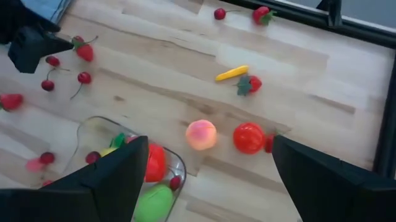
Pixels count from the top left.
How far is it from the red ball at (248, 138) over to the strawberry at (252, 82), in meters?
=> 0.101 meters
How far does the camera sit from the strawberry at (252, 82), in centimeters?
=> 35.9 centimeters
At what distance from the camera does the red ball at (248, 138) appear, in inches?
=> 13.1 inches
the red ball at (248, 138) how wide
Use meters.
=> 0.051 meters
